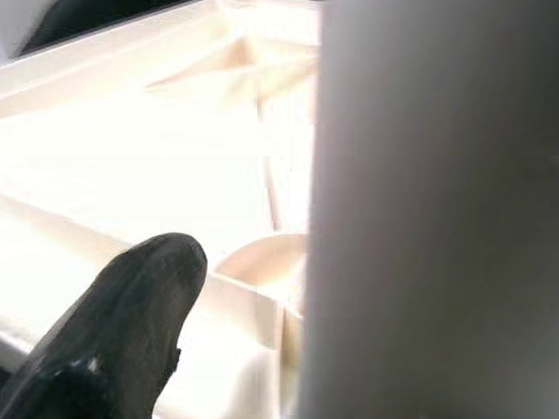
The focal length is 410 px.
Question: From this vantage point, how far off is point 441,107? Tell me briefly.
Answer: The range from the camera to point 441,107 is 3.9 in.

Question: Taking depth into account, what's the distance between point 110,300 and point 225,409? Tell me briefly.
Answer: Between point 110,300 and point 225,409, the distance is 2.2 in.

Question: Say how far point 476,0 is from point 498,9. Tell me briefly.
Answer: The 3D distance between point 476,0 and point 498,9 comes to 0.2 in.

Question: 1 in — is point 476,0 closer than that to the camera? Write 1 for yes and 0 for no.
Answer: 0

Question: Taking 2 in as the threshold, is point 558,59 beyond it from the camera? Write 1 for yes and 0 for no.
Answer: 1

